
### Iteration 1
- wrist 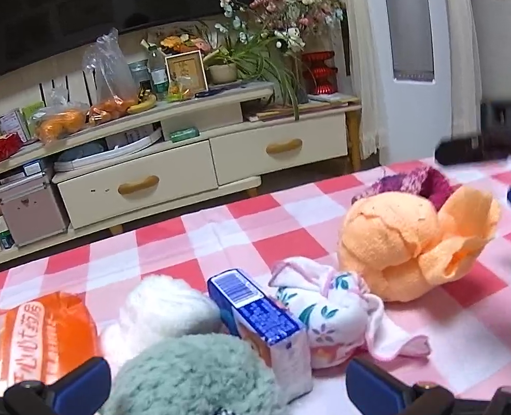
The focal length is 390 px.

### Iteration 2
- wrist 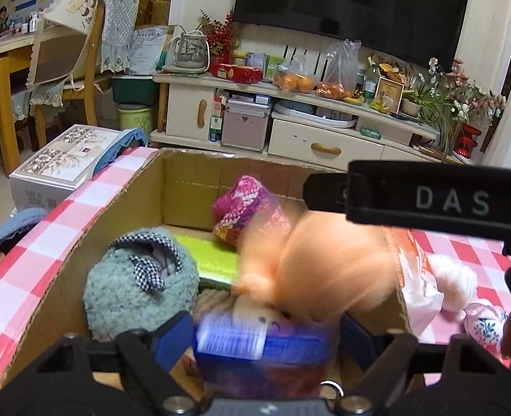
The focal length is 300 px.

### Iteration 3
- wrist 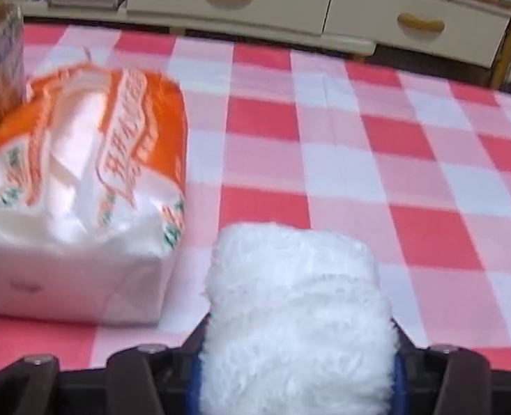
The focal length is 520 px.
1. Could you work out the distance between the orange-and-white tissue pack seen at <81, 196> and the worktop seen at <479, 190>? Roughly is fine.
approx. 28 cm
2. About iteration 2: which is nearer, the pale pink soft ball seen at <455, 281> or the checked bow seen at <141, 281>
the checked bow
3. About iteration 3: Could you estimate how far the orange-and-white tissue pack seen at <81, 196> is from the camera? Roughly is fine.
approx. 20 cm
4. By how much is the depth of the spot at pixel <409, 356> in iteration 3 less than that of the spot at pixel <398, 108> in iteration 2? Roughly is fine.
124 cm
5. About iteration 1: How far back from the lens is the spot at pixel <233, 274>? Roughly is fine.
approx. 22 cm
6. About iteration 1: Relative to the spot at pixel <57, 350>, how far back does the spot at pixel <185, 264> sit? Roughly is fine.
approx. 18 cm
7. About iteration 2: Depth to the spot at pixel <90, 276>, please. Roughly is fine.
approx. 18 cm
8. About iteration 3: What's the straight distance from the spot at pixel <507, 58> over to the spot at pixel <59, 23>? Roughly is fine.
approx. 133 cm
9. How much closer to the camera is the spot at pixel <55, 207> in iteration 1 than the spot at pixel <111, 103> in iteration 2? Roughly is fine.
41 cm
